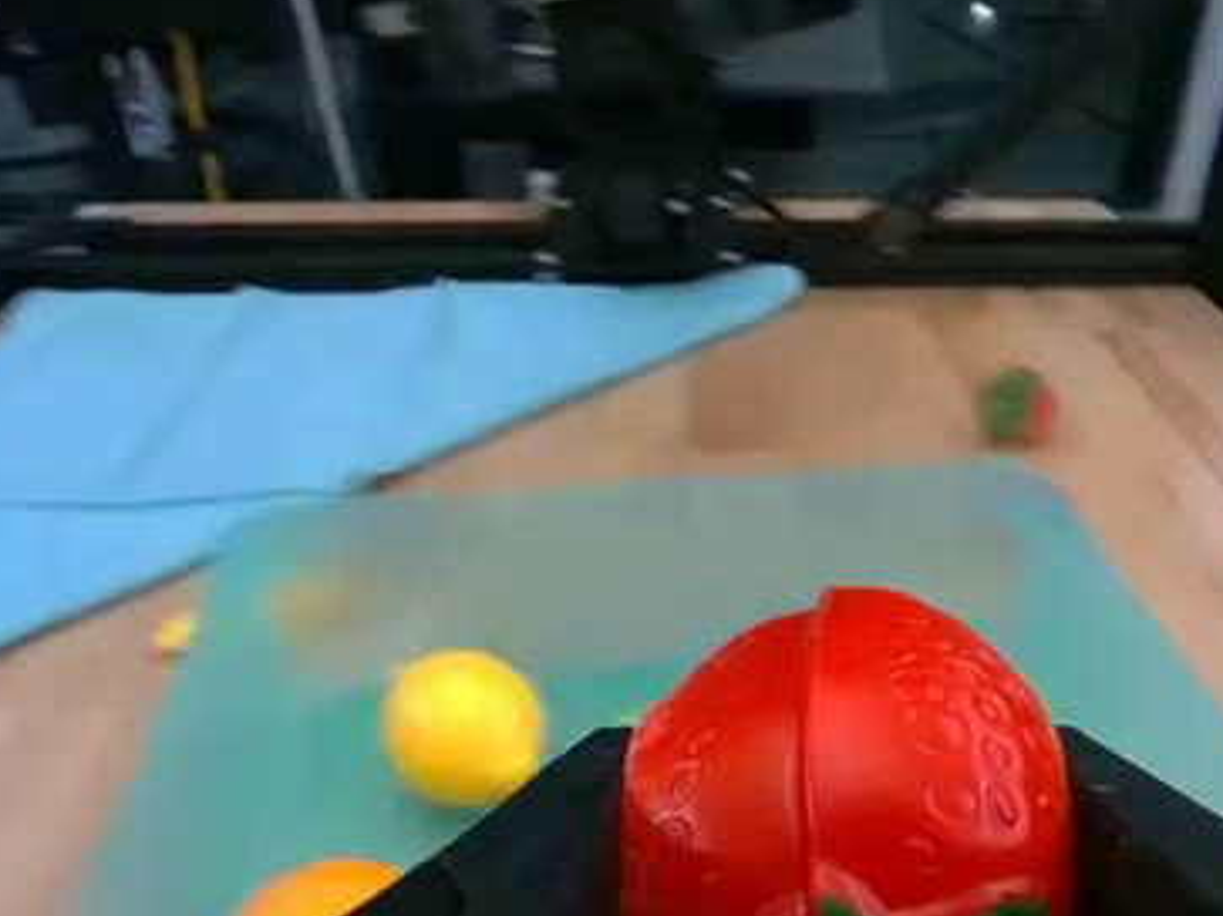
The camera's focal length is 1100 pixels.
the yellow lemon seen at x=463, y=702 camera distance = 29.9 cm
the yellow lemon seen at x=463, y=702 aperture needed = 4.4 cm
